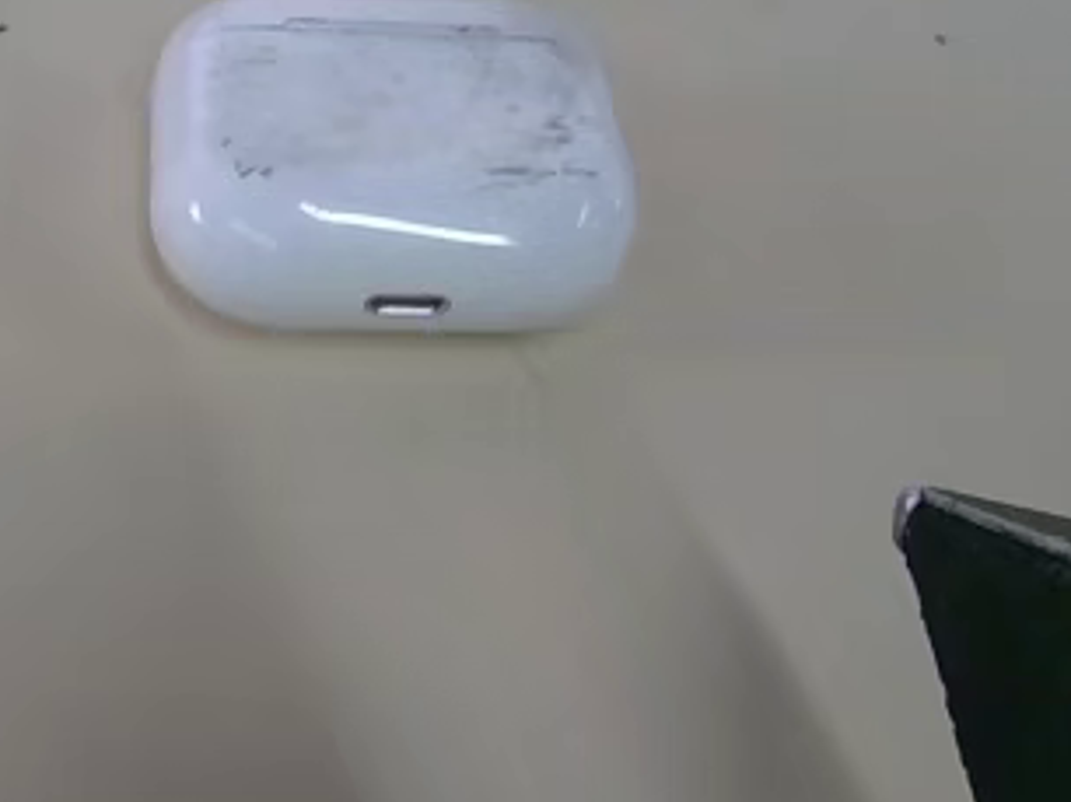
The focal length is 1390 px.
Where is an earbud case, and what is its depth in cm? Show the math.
Location: (390, 162)
Edge pixels: (147, 158), (630, 166)
Size in the image = sqrt((630 - 147)**2 + (166 - 158)**2) = 483 px
Real size ~ 5.1 cm
Distance = focal length * real size / size in the image = 1390 * 5.1 / 483 = 14.7 cm
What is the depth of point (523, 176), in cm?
14.3
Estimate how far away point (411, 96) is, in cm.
14.6
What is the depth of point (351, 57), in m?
0.149
